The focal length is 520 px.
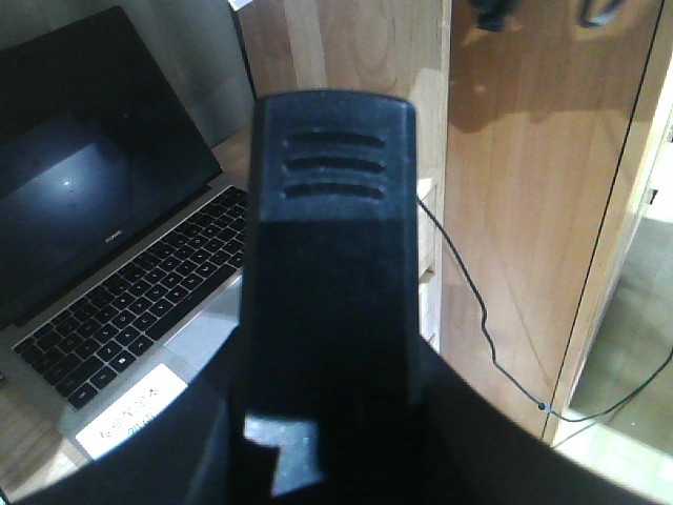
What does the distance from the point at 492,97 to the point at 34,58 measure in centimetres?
52.7

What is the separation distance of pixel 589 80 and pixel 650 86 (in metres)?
0.061

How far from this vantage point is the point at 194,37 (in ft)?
2.459

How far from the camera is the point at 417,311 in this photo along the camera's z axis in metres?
0.091

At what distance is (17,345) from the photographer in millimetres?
489

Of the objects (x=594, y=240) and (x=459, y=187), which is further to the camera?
(x=459, y=187)

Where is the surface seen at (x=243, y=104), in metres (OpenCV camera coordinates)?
(-0.137, -0.207, 0.880)

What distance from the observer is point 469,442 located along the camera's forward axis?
0.087 metres

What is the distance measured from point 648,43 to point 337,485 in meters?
0.604

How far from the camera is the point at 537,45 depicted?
1.980ft

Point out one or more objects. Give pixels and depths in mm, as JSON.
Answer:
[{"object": "small black stapler", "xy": [330, 211], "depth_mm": 95}]

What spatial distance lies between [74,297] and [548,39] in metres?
0.579

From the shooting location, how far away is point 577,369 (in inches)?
37.38

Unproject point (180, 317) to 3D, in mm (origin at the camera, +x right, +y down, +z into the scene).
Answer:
(-135, 84, 489)

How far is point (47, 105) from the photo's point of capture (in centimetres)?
52.0

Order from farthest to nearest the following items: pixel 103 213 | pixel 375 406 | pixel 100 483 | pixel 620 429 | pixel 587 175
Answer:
pixel 620 429
pixel 587 175
pixel 103 213
pixel 375 406
pixel 100 483

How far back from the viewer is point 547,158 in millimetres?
681

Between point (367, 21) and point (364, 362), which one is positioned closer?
point (364, 362)
